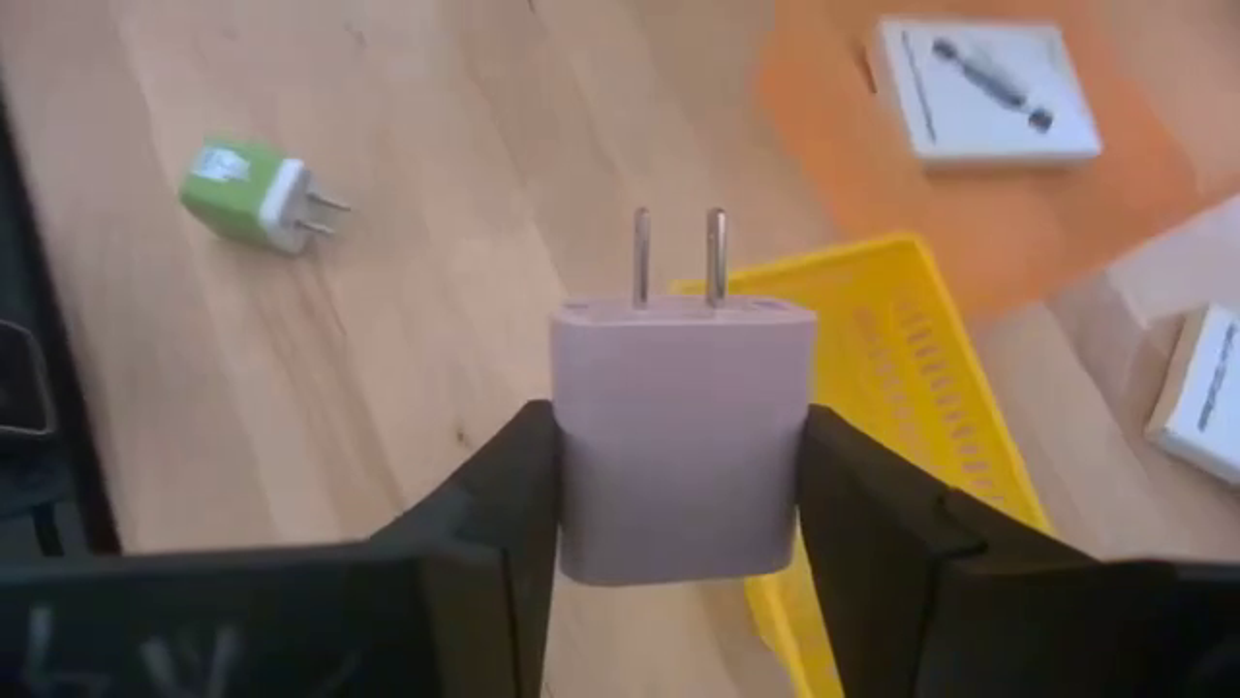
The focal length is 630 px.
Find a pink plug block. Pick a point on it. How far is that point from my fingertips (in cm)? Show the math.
Where the fingertips would meet: pixel (680, 455), depth ≈ 10.9 cm
Pink plug block: pixel (679, 437), depth ≈ 9.4 cm
Ahead = object depth - fingertip depth = 9.4 - 10.9 = -1.5 cm
Right of the fingertips ≈ -0.2 cm
Down from the fingertips ≈ -0.5 cm
Distance = sqrt(ahead^2 + right^2 + down^2) = sqrt((-1.5)^2 + (-0.2)^2 + (-0.5)^2) = 1.6 cm
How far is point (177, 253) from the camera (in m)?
0.257
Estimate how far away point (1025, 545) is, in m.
0.066
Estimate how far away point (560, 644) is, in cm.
23.9
